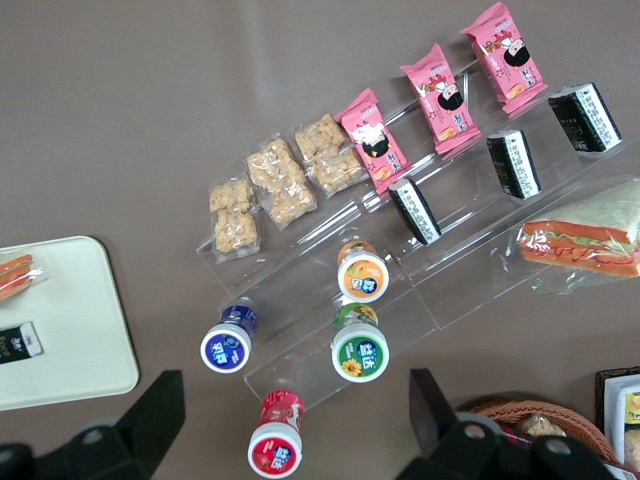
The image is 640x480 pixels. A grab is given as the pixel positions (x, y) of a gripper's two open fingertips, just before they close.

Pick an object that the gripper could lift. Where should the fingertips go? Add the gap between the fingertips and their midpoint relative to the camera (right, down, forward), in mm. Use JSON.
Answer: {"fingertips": [[329, 279], [393, 263]], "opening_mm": 76, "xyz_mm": [43, 36, 447]}

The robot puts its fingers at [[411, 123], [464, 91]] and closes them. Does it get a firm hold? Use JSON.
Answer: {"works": true}

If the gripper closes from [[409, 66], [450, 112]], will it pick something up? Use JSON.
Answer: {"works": false, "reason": "too_narrow"}

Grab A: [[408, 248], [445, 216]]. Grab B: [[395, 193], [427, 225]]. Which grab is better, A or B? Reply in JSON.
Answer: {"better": "A", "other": "too_narrow"}

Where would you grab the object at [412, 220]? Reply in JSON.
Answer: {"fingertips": [[393, 221], [431, 199]]}

